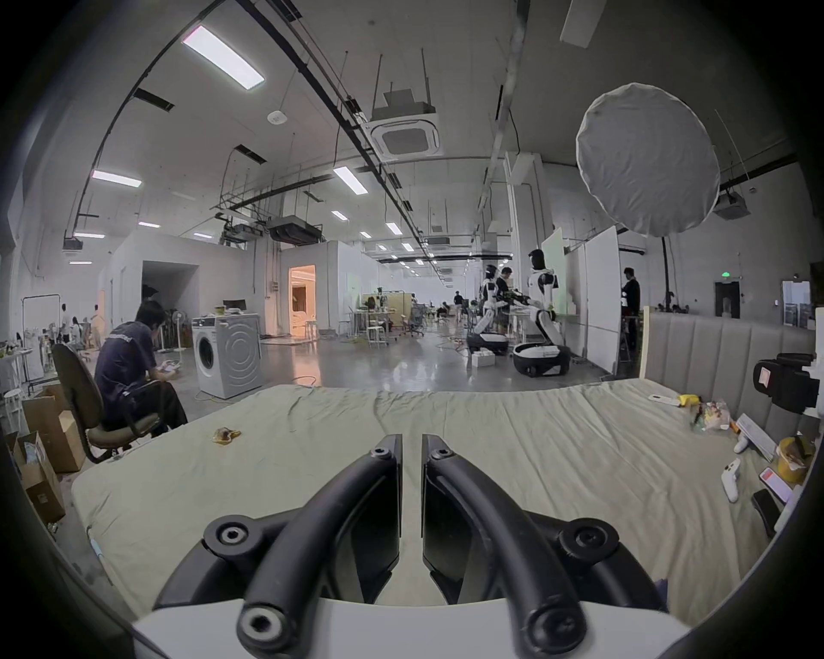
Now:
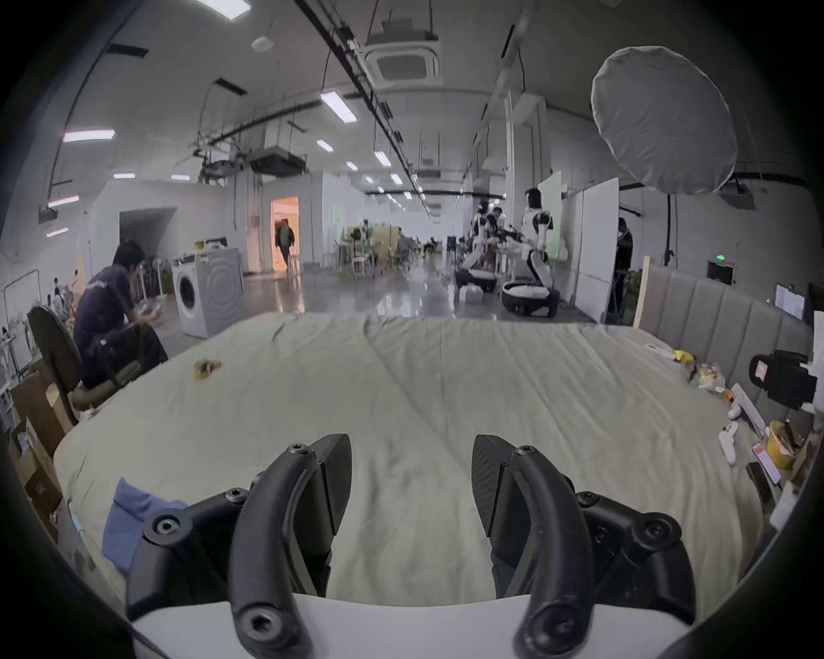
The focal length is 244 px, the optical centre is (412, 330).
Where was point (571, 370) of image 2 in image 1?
[569, 438]
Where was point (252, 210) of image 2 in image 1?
[270, 276]
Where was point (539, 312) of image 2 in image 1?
[551, 371]
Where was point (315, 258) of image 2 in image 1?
[331, 325]
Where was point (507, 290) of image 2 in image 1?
[518, 352]
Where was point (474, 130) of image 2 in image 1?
[477, 194]
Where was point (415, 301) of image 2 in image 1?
[430, 366]
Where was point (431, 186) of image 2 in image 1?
[441, 252]
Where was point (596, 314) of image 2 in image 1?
[608, 365]
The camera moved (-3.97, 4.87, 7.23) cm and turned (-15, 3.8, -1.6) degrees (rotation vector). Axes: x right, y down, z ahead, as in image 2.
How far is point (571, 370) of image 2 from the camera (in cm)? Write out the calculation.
Match in image 1: (569, 438)
Lens distortion: too large to triangulate
Estimated depth ~ 59.4 cm
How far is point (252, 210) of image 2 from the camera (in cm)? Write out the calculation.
Match in image 1: (270, 276)
Lens distortion: too large to triangulate
Estimated depth ~ 568.6 cm
